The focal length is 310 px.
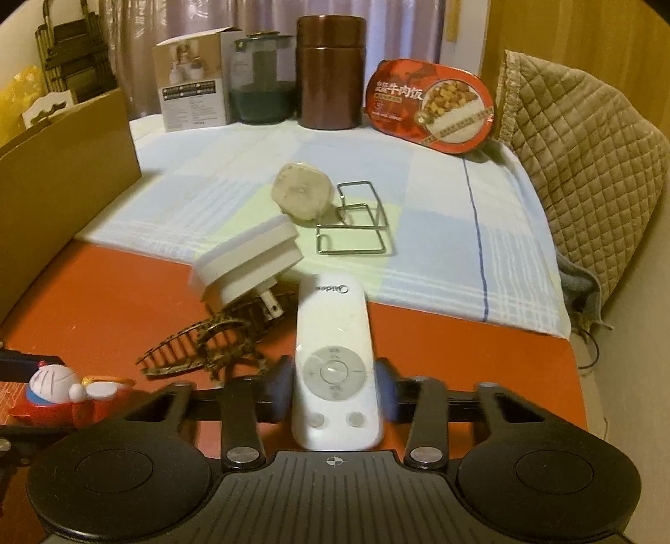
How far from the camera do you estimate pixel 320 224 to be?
26.3cm

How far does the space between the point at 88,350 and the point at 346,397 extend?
18.4 cm

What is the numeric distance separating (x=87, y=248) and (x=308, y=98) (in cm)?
38.0

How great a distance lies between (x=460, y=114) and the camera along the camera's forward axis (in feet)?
1.179

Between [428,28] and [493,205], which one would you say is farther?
[428,28]

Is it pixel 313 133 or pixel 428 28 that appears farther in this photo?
pixel 428 28

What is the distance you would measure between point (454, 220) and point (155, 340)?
0.893 ft

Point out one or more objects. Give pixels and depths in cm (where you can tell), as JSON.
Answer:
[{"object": "white square plug adapter", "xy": [251, 261], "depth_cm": 15.8}, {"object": "white oblong plastic remote control", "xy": [332, 364], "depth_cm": 13.9}, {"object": "bent wire stand", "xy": [356, 221]}, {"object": "red printed worktop", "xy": [481, 347], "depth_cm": 18.3}]

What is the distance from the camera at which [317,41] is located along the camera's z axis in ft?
1.172

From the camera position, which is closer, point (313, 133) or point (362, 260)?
point (362, 260)

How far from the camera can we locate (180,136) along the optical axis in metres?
0.457

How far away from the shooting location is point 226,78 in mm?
422

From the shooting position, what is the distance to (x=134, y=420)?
0.213 ft

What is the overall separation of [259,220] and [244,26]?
4.253ft

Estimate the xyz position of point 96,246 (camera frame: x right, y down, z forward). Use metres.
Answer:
(-0.239, -0.042, 0.249)

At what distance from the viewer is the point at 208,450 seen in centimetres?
12.4

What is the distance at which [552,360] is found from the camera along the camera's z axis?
0.174 meters

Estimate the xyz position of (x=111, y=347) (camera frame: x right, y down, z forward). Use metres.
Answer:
(-0.152, 0.041, 0.173)
